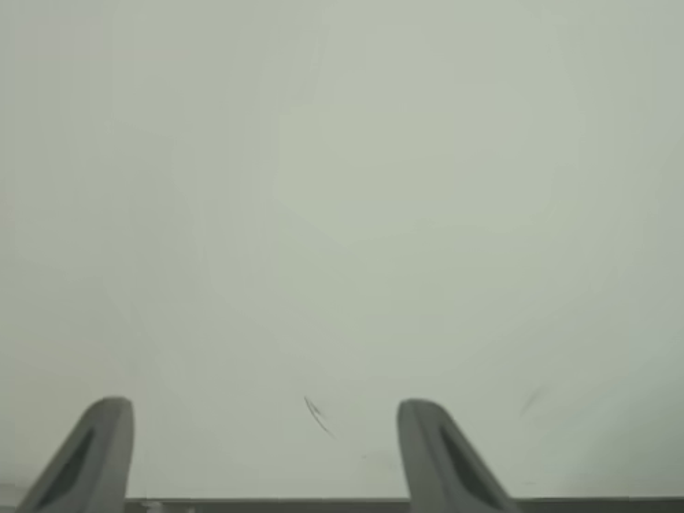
So is point column 555, row 66 further from the camera than 1700 mm, would you say? Reply YES or NO.
=> NO
Compute the depth of point column 440, row 80 in camera coordinates. (in mm) Roughly is fine.
=> 714 mm
Can you tell how far point column 361, row 239 is from the camera in mm? Roughly is fine.
=> 761 mm
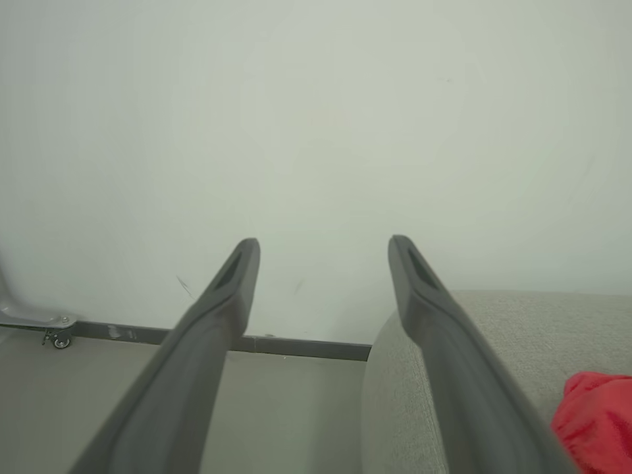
So is point column 620, row 442 further from the camera than 70 mm, would you say? Reply YES or NO.
=> YES
Compute the depth of point column 241, row 165 in camera coordinates. (in mm) Roughly is fine.
=> 650 mm
Can you tell how far point column 329, row 58 is from the camera in mm? Roughly is fine.
=> 560 mm
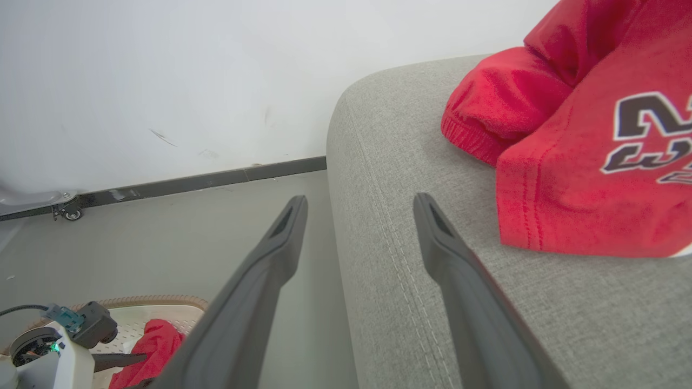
So is point column 588, row 99 further from the camera than 80 mm, would you say? Reply YES or NO.
=> YES
Compute the depth of point column 618, row 77 in camera coordinates. (in mm) Roughly is fine.
=> 105 mm
Can you tell how far point column 74, row 241 is from the camera in mm? Roughly is fine.
=> 674 mm
